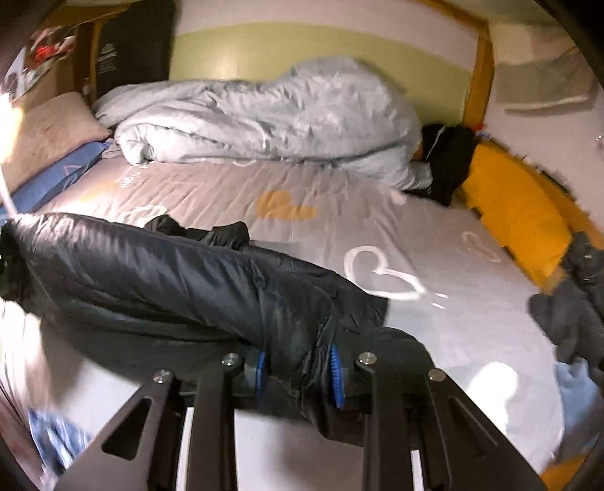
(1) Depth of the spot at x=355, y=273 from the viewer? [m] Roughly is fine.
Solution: 0.35 m.
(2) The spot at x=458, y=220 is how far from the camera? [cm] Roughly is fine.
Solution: 55 cm.
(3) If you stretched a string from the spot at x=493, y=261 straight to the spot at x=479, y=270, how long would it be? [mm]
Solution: 95 mm.
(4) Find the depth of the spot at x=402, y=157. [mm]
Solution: 586 mm.
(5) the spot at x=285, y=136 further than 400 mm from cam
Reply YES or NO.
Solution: YES.
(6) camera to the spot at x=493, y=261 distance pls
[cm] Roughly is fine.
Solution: 41 cm.
